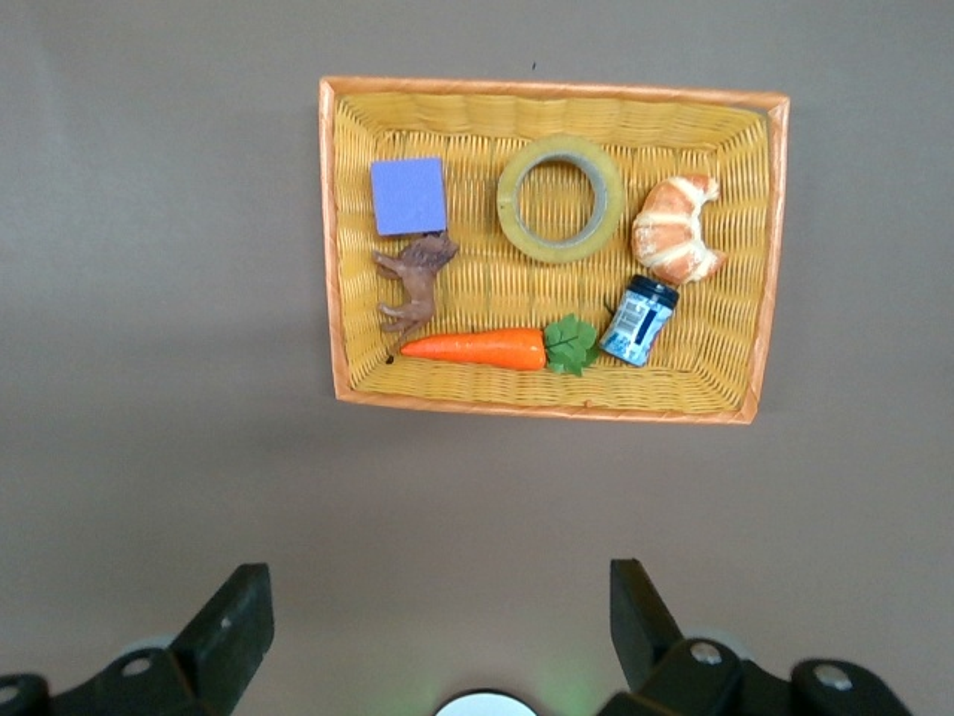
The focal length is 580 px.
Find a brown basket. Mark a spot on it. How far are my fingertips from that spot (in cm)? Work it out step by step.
Where the fingertips would meet: at (442, 570), depth ≈ 16.4 cm
Brown basket: at (661, 133), depth ≈ 51.6 cm
Ahead = object depth - fingertip depth = 51.6 - 16.4 = 35.2 cm
Right of the fingertips ≈ 17.3 cm
Down from the fingertips ≈ -26.4 cm
Total distance = sqrt(ahead^2 + right^2 + down^2) = sqrt(35.2^2 + 17.3^2 + (-26.4)^2) = 47.3 cm
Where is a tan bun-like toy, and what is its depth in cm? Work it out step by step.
Pixel: (671, 249)
Edges: (671, 178), (682, 283)
Apparent size = sqrt((682 - 671)^2 + (283 - 178)^2) = 106 px
Real size ≈ 9.5 cm
Depth = focal length * real size / apparent size = 580 * 9.5 / 106 = 52.0 cm
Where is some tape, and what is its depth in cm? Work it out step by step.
Pixel: (574, 149)
Edges: (555, 136), (564, 261)
Apparent size = sqrt((564 - 555)^2 + (261 - 136)^2) = 125 px
Real size ≈ 10.8 cm
Depth = focal length * real size / apparent size = 580 * 10.8 / 125 = 50.1 cm
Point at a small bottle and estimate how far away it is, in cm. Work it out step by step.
Pixel: (647, 305)
Edges: (620, 359), (658, 283)
Apparent size = sqrt((658 - 620)^2 + (359 - 283)^2) = 85 px
Real size ≈ 7.8 cm
Depth = focal length * real size / apparent size = 580 * 7.8 / 85 = 53.2 cm
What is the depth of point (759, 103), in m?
0.47
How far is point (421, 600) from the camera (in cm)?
65.1
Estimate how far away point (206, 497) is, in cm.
63.4
